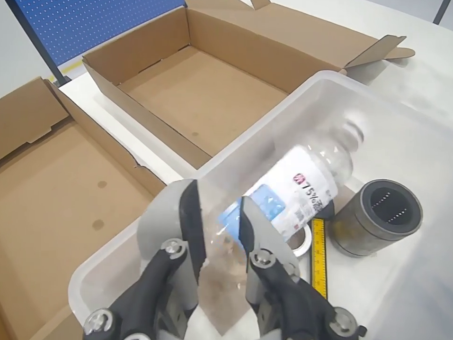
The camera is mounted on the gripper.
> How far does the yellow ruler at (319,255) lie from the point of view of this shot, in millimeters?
approximately 227 mm
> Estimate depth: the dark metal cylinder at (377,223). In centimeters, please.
approximately 17 cm
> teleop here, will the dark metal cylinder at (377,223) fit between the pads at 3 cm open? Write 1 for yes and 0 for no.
0
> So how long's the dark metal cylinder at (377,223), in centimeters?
approximately 8 cm
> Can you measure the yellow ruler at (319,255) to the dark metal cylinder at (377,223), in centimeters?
approximately 7 cm
